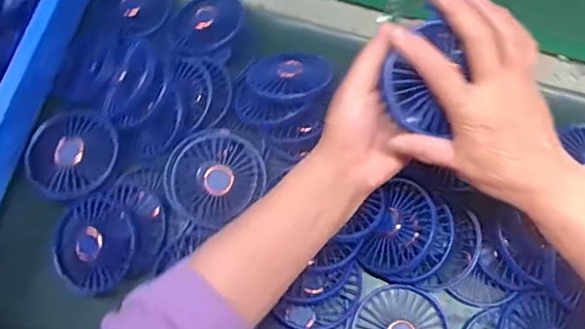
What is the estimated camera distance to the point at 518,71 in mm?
375

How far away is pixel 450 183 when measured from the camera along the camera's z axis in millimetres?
495

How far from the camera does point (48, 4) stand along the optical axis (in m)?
0.549

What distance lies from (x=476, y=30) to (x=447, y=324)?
0.268m

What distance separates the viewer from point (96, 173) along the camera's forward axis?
0.542 metres

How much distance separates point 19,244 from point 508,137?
471 millimetres

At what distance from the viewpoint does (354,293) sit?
1.644ft

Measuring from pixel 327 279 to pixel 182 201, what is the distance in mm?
158

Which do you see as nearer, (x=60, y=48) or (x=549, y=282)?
(x=549, y=282)

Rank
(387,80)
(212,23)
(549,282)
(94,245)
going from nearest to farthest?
(387,80), (549,282), (94,245), (212,23)

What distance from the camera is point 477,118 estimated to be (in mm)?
364

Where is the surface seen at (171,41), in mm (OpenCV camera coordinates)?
(-129, -133, 575)

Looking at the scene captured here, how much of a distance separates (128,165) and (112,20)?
0.174 m

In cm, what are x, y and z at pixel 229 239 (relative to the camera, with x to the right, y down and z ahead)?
(-4.7, 5.7, 41.9)

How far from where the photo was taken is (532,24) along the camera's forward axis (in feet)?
2.145

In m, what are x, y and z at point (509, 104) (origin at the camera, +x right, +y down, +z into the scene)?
(0.157, -0.043, 0.372)

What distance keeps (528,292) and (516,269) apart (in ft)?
0.071

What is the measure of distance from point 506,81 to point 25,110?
45.6cm

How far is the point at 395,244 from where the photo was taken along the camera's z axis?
0.490 meters

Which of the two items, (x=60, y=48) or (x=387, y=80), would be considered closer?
(x=387, y=80)

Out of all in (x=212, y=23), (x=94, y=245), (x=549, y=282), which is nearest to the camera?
(x=549, y=282)

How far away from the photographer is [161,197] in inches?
21.23
